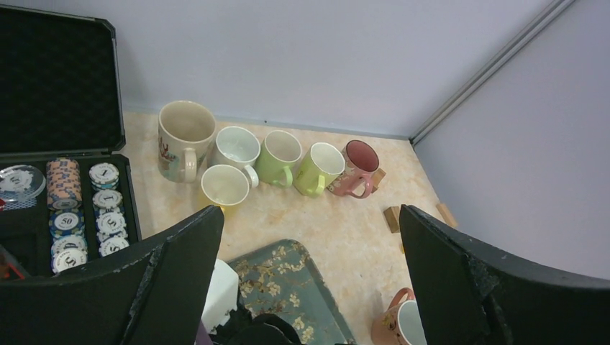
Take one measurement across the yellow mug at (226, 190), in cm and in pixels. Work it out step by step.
Physical span ~ 7.8 cm
Edge pixels: (200, 181), (245, 198)
Span in the image = sqrt((245 - 200)**2 + (198 - 181)**2) = 48 px
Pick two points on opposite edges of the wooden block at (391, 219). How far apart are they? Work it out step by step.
Physical span ~ 6.2 cm
Edge pixels: (391, 206), (391, 231)
Span in the image = 231 - 206 = 25 px
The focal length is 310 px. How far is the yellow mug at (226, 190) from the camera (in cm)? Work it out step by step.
Depth = focal length * physical span / span in the image = 310 * 7.8 / 48 = 50.4 cm
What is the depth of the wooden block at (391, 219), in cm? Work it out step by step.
Depth = focal length * physical span / span in the image = 310 * 6.2 / 25 = 76.9 cm
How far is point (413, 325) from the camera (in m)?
0.551
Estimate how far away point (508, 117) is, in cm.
83.0
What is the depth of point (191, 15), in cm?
54.1
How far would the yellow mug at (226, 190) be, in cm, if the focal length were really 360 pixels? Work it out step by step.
Depth = focal length * physical span / span in the image = 360 * 7.8 / 48 = 58.5 cm
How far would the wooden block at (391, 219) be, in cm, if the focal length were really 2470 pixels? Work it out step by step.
Depth = focal length * physical span / span in the image = 2470 * 6.2 / 25 = 612.6 cm
